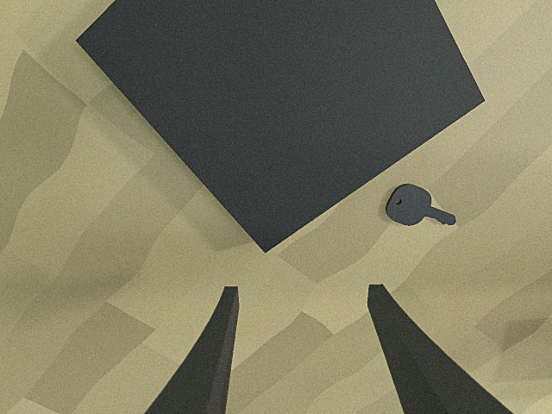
<question>Depth order question: does the box seen at (285, 94) come after the key seen at (414, 206) going away from the camera? (Y/N)</question>
<answer>N</answer>
<question>How far off is the point at (119, 364) from whoever took this picture? Measure in inches.</question>
<answer>10.1 inches</answer>
<question>How much distance separates the camera from the point at (266, 263)? Measure in inches.</question>
<answer>8.9 inches</answer>
<question>How far does the point at (181, 103) lie from the point of view of this shot? Measure in inches.</question>
<answer>6.6 inches</answer>
<question>What distance is the point at (461, 236) from the camera at? Measure in inches.</question>
<answer>8.8 inches</answer>
